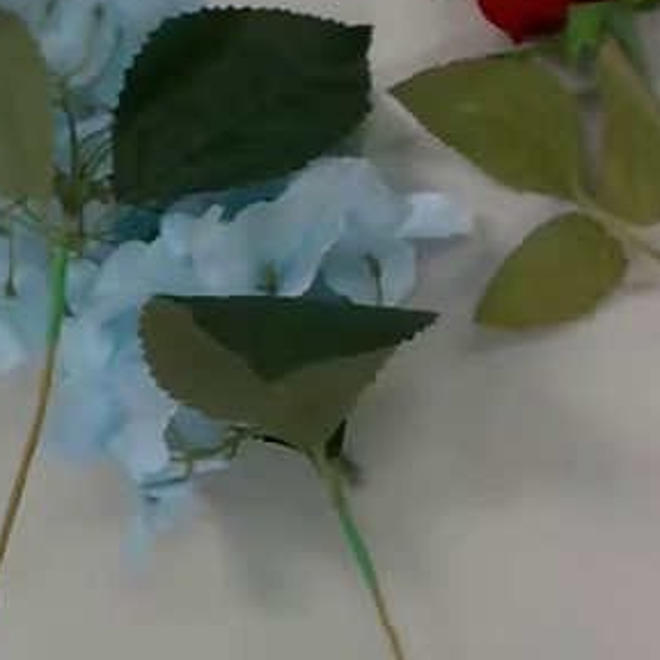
How wide is the dark leaf located at 230,95 where the fingers would close on it? Answer in inches. Answer in JSON.
Answer:
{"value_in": 3.6}
